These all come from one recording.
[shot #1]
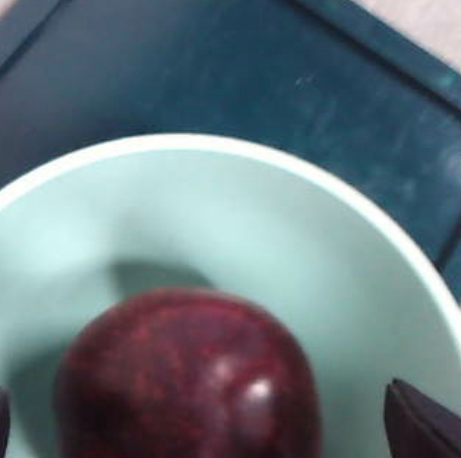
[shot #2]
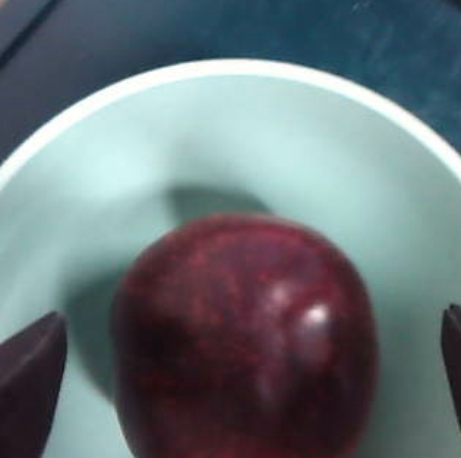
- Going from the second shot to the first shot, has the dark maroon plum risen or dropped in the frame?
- Dropped
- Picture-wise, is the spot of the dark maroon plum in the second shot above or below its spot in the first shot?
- Above
